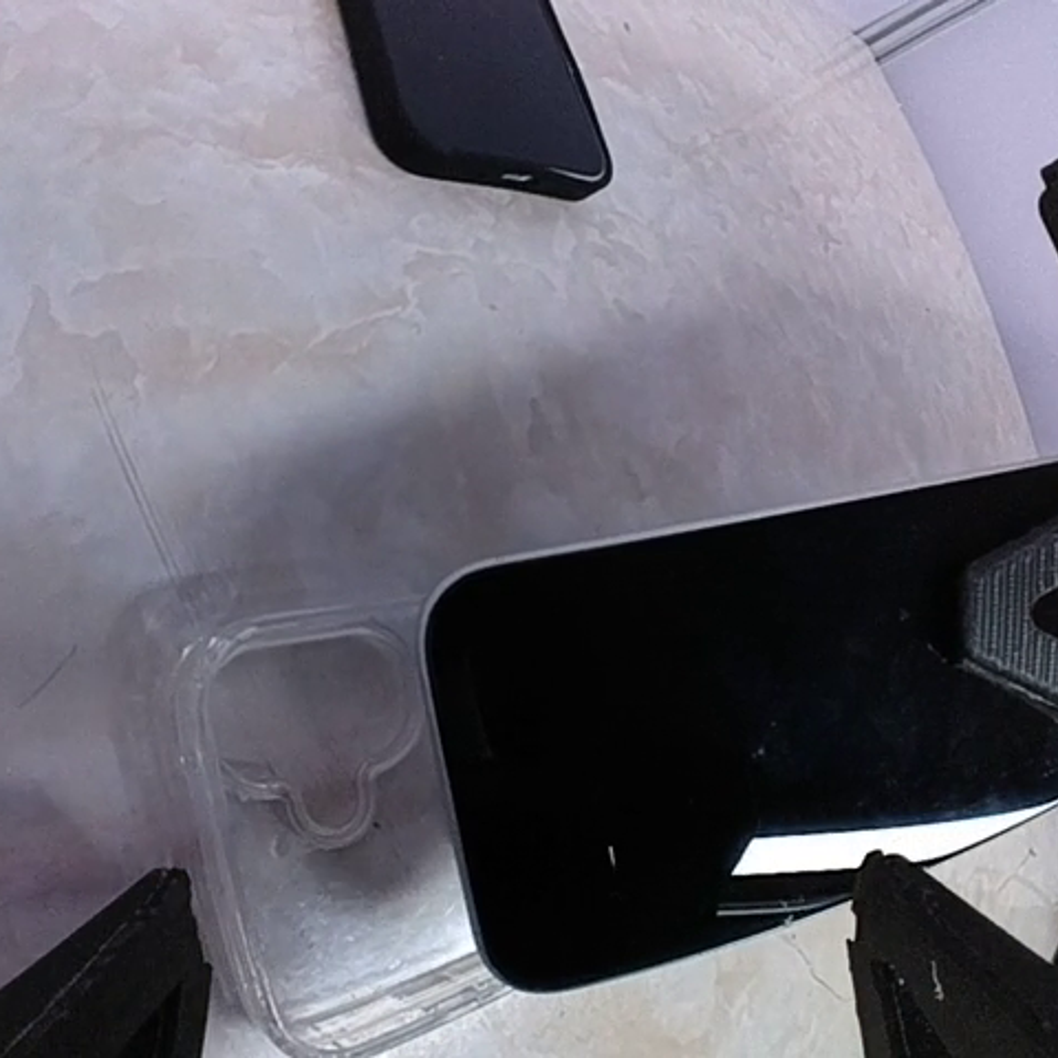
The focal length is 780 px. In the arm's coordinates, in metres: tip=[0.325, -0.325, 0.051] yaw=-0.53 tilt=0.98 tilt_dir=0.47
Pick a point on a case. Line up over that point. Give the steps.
Case: pixel (285, 849)
Going straight down, the gripper lands at: (461, 902)
Error right in the picture ≈ -0.015 m
Error up in the picture ≈ 0.006 m
Picture right, in the arm's axes = (cos(yaw), sin(yaw)) = (cos(-0.53), sin(-0.53)) = (0.863, -0.506)
Picture up, in the arm's axes = (-sin(yaw), cos(yaw)) = (0.506, 0.863)
Move = error right × picture right + error up × picture up = -0.015 × (0.863, -0.506) + 0.006 × (0.506, 0.863) = (-0.010, 0.013) m
Target = tip + move = (0.325, -0.325) + (-0.010, 0.013) = (0.315, -0.312) m
Distance to move = √((-0.010)² + 0.013²) = 0.016 m
Lined up already (within 0.02 m)? 0.016 < 0.02, so yes
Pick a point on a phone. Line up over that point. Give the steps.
Phone: pixel (754, 726)
Going straight down, the gripper lands at: (461, 902)
Error right in the picture ≈ 0.036 m
Error up in the picture ≈ 0.025 m
Picture right, in the arm's axes = (cos(yaw), sin(yaw)) = (cos(-0.53), sin(-0.53)) = (0.863, -0.506)
Picture up, in the arm's axes = (-sin(yaw), cos(yaw)) = (0.506, 0.863)
Move = error right × picture right + error up × picture up = 0.036 × (0.863, -0.506) + 0.025 × (0.506, 0.863) = (0.044, 0.003) m
Target = tip + move = (0.325, -0.325) + (0.044, 0.003) = (0.369, -0.322) m
Distance to move = √(0.044² + 0.003²) = 0.044 m
Lined up already (within 0.02 m)? 0.044 ≥ 0.02, so no
